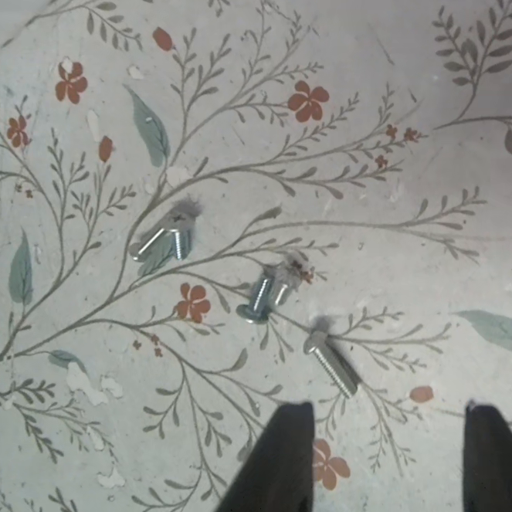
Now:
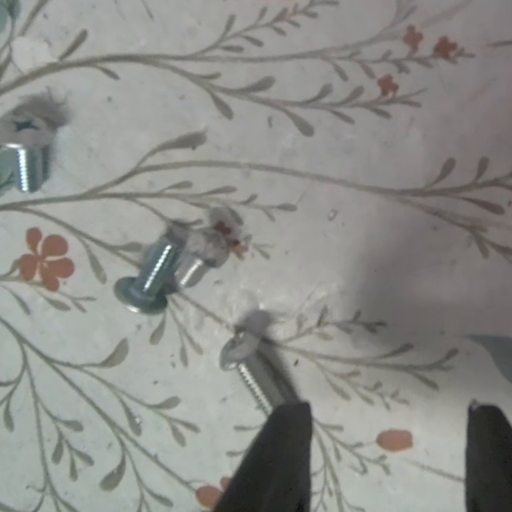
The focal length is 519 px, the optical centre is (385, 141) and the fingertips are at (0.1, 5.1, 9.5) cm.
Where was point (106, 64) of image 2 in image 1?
[220, 175]
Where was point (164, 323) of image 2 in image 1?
[268, 334]
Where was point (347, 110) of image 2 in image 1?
[360, 180]
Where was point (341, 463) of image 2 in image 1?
[390, 417]
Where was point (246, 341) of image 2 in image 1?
[318, 338]
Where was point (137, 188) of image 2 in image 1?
[243, 247]
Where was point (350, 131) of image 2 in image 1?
[364, 192]
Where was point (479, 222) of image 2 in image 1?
[448, 236]
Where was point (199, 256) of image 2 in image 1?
[284, 283]
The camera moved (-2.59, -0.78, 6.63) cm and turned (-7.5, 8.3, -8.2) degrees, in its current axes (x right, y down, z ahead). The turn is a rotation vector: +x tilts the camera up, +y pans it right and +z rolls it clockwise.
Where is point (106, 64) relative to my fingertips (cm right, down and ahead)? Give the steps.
Same point in image 1: (220, 175)
Lens distortion: small
Without the rotation = (220, 175) rotated by (7.5, -8.3, 8.2) degrees = (134, 76)
Disparity in x = 134 - 106 = 28 px
Pixels from centre = 134 - 385 = -251 px
Depth = (focal length · move right - pixels from centre · move ahead) / disparity = (519 · (-2.59) - (-251) · 6.63) / 28 = (-1344.21 - (-1664.13)) / 28 = 319.92 / 28 = 11.4 cm
Right of the camera = (x - centre x) · depth / focal length = (106 - 385) · 11.4 / 519 = -6.1 cm
Down from the camera = (y - centre y) · depth / focal length = (64 - 141) · 11.4 / 519 = -1.7 cm
From the fingertips = (right, down, depth) - fingertips = (-6.1, -1.7, 11.4) - (0.1, 5.1, 9.5) = (-6.2, -6.8, 1.9) cm
Between the fingers? no
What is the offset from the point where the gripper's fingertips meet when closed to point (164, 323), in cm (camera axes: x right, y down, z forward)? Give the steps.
Same point in image 1: (268, 334)
Lens distortion: small, but non-square pixels can throw off triangulation
Depth ≈ 12.4 cm
Right of the camera ≈ -5.3 cm
Down from the camera ≈ 4.1 cm
From the fingertips = (right, down, depth) - fingertips = (-5.3, 4.1, 12.4) - (0.1, 5.1, 9.5) = (-5.4, -1.0, 2.9) cm
Between the fingers? no
